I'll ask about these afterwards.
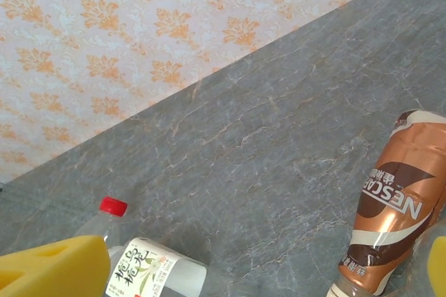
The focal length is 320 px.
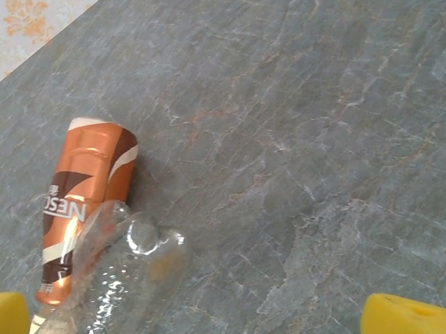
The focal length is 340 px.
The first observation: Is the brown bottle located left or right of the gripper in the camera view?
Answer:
Right.
